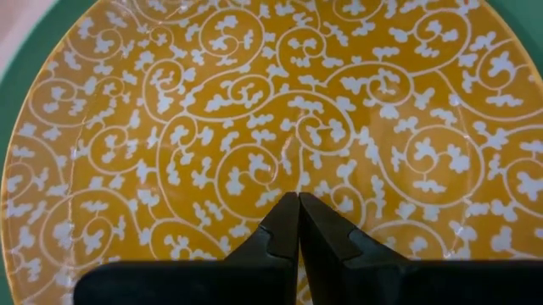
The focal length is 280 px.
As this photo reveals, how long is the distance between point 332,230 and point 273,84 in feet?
0.25

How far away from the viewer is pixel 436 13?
0.12 meters

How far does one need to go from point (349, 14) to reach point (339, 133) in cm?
5.9

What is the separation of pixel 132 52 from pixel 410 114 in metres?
0.13

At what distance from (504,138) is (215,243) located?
0.383 feet

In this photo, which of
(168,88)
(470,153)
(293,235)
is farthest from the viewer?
(168,88)

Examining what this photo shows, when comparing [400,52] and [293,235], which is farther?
[400,52]

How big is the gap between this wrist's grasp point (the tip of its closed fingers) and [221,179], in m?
0.03

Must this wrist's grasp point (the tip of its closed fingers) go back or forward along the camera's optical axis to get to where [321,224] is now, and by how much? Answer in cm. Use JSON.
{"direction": "back", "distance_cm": 3.3}

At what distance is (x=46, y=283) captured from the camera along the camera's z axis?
0.11m

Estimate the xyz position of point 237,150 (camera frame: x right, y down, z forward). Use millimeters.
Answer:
(-16, -2, 118)

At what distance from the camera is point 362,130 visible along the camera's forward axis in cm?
11.2

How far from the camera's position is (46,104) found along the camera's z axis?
0.12m

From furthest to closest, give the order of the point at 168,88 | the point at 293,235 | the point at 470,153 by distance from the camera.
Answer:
the point at 168,88, the point at 470,153, the point at 293,235

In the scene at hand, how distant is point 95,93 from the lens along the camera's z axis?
131 mm

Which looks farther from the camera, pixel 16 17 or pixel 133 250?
pixel 16 17

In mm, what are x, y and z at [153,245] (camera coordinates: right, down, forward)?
(-49, 37, 111)

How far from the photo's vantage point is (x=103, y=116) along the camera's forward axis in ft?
0.42

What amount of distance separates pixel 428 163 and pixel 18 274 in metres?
0.17

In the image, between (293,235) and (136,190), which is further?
(136,190)

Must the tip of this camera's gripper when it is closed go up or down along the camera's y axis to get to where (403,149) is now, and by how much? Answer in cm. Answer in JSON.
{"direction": "up", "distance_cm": 2.1}

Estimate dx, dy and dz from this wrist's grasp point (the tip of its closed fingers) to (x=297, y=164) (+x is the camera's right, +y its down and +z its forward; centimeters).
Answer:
(-0.1, -1.5, 0.3)

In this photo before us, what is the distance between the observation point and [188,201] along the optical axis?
11.5 cm

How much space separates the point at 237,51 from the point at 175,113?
1.67 inches

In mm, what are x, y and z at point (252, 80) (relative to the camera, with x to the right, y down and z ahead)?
(-10, -34, 127)

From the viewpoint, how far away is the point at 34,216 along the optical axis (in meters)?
0.11

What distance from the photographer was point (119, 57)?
13.5 cm
